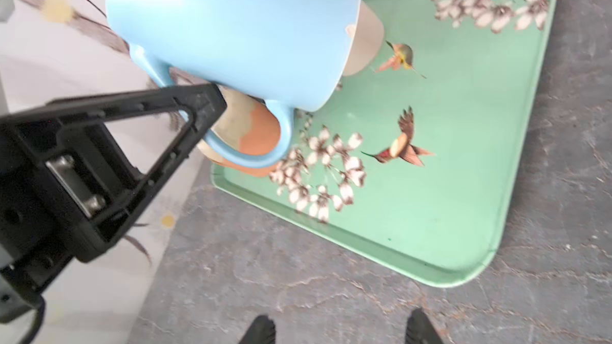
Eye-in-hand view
Measured against the mug, does the tray near x=446, y=187 sit left or right in the frame? -> right
To move toward the mug, should the gripper go up or down in the image? -> up
Image-space vertical direction needed to move the mug onto the tray near x=446, y=187: up or down? -> down
Depth check: is the mug closer to or farther from the camera than the tray near x=446, y=187 is? Answer closer or farther. -> closer
